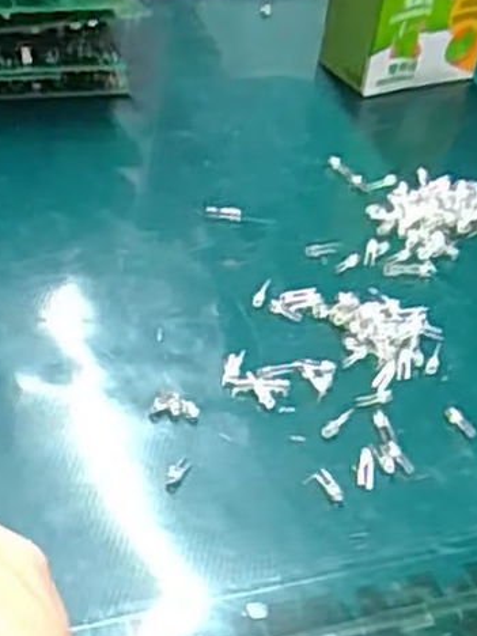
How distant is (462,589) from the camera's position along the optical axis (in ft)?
0.804

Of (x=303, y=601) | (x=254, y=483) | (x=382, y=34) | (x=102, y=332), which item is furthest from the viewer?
(x=382, y=34)

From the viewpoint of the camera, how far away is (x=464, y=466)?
281 mm

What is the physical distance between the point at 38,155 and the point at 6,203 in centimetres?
3.8

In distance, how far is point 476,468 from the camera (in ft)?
0.925

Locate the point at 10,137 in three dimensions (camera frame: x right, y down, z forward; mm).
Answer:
(-94, -73, 400)

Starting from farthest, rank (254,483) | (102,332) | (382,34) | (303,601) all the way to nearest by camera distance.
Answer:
(382,34) > (102,332) > (254,483) > (303,601)

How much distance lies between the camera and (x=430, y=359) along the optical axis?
317mm

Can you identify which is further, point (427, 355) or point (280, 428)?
point (427, 355)

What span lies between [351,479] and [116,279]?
11.2cm

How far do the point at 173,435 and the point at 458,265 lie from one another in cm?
14.2

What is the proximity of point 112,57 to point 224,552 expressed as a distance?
0.256 meters

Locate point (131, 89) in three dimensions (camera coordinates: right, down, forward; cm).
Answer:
(-4.7, -9.8, 43.3)

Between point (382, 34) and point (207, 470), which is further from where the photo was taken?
point (382, 34)

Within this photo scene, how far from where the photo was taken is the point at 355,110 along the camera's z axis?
461 mm

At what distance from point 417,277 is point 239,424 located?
104 mm

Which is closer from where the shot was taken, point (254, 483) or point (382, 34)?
point (254, 483)

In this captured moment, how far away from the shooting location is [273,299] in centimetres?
33.1

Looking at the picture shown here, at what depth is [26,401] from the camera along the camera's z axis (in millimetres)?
281

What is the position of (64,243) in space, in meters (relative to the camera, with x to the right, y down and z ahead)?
(-0.062, -0.026, 0.345)

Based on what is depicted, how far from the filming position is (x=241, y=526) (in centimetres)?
25.3

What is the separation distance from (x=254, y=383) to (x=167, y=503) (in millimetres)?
54

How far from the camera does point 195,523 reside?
9.94 inches
